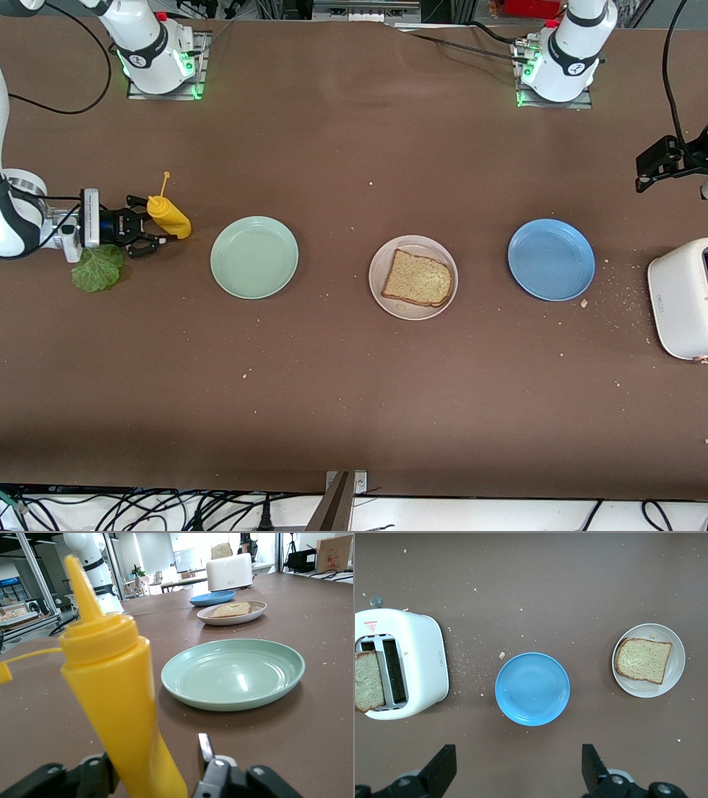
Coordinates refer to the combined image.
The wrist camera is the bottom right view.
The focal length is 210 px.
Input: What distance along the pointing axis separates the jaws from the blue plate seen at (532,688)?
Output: 419 mm.
